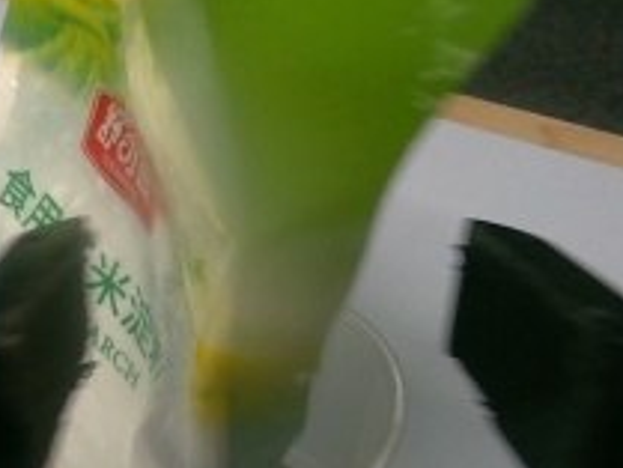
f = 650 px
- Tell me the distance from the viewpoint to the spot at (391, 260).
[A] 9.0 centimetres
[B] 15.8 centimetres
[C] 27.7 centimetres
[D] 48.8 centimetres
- C
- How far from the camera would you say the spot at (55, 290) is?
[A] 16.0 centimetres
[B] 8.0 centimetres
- B
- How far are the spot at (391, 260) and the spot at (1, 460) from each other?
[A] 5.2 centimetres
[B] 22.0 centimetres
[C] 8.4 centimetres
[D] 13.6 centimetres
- B
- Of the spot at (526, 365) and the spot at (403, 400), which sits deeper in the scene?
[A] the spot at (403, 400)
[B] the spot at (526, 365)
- A
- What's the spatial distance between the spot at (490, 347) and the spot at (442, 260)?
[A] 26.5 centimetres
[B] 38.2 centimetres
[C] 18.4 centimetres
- C
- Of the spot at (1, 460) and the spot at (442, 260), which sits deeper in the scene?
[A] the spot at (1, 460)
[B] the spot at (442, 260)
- B
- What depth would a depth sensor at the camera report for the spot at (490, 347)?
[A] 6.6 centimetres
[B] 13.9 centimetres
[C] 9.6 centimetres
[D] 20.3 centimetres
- C
